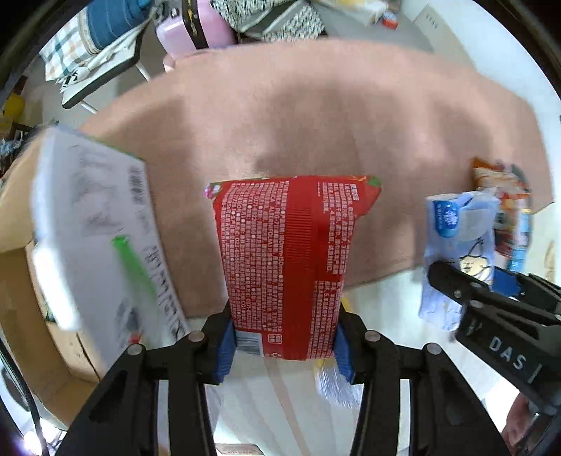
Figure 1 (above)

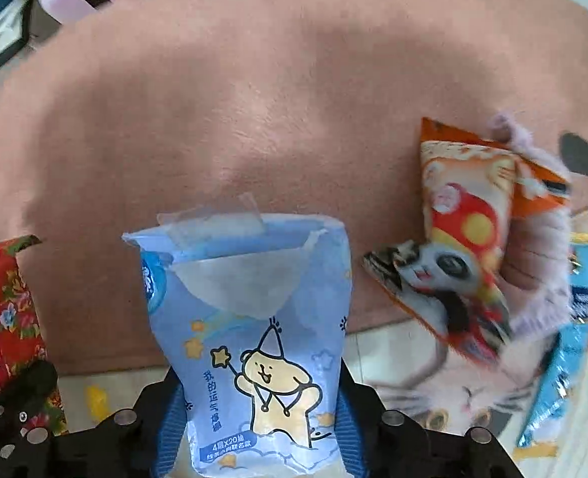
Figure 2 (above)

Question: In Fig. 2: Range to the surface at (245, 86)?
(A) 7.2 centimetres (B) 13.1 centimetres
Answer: B

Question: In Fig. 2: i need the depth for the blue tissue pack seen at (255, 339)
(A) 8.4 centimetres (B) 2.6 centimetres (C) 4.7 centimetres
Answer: A

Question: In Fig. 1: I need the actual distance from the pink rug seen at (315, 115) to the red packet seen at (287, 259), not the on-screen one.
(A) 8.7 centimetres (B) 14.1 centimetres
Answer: B

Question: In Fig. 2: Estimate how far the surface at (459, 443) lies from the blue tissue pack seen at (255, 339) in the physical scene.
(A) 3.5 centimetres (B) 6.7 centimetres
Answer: B

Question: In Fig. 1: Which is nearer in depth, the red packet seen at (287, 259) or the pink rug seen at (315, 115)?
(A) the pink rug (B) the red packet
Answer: B

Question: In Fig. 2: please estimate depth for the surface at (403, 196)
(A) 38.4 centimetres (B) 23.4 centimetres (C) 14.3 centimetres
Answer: C

